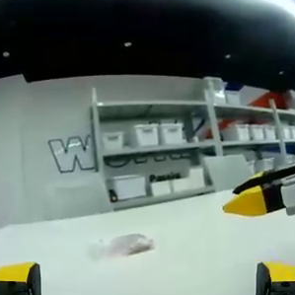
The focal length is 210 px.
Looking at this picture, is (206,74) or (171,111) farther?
(206,74)

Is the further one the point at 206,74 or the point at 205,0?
the point at 206,74

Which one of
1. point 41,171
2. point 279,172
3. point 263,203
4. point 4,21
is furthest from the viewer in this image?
point 41,171

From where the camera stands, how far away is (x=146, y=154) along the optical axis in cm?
284.1

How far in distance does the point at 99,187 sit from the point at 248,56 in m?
3.150

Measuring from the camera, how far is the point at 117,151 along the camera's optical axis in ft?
7.515

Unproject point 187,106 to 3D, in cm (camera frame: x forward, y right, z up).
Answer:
(277.5, 54.3, 56.8)

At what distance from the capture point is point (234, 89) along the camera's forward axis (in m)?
4.013

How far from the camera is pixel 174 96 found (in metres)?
3.402

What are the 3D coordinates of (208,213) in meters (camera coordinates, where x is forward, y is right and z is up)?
(0.628, 0.197, -0.208)

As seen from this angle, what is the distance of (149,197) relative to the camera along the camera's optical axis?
2.405 metres

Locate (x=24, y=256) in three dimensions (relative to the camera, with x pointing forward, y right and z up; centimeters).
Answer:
(36.7, -27.9, -23.5)

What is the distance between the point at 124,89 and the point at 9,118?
1737 mm

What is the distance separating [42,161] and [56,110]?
73.8cm

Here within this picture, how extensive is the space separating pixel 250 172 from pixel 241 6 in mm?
1998

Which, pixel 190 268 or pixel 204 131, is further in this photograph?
pixel 204 131

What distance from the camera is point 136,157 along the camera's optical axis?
287.9 cm

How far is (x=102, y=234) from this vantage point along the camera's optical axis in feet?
1.813

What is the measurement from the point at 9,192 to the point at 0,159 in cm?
44.0

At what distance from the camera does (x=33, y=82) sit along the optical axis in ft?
8.833

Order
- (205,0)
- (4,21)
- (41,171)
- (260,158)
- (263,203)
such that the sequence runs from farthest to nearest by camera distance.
(260,158) > (41,171) > (205,0) > (4,21) > (263,203)

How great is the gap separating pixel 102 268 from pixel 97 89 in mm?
2975

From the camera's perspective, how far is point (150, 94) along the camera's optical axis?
325.5cm
